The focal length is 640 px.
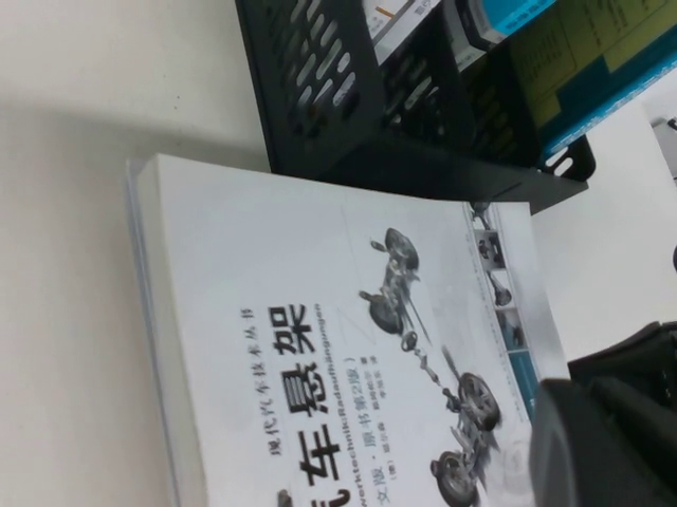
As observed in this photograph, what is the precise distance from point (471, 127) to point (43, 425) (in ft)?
0.933

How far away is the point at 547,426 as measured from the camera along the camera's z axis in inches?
4.09

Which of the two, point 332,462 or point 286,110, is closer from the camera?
point 332,462

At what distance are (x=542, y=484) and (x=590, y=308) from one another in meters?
0.554

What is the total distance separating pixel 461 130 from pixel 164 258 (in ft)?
0.712

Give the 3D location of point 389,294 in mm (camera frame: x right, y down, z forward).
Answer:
(29, 17, 337)

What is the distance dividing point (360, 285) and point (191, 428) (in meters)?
0.117

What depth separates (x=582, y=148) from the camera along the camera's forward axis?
1.622ft

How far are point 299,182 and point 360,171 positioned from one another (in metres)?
0.065

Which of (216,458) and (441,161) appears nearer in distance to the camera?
(216,458)

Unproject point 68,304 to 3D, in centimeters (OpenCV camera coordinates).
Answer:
(-12.3, 1.9, 29.7)

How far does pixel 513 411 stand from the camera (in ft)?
1.200

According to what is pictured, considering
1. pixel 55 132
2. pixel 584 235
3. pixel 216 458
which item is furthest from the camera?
pixel 584 235

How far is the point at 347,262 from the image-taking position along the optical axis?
12.84 inches

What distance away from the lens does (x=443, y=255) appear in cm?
38.1

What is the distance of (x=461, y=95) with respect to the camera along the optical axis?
402mm

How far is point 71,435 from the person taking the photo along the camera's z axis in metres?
0.276

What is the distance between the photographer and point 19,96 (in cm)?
32.8

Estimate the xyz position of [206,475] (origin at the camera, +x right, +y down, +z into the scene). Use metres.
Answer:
(-0.047, 0.078, 0.236)

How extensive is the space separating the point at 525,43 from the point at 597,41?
0.056m

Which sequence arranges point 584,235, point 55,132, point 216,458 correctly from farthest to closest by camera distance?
1. point 584,235
2. point 55,132
3. point 216,458

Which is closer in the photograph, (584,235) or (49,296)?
(49,296)

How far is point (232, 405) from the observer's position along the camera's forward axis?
0.834ft
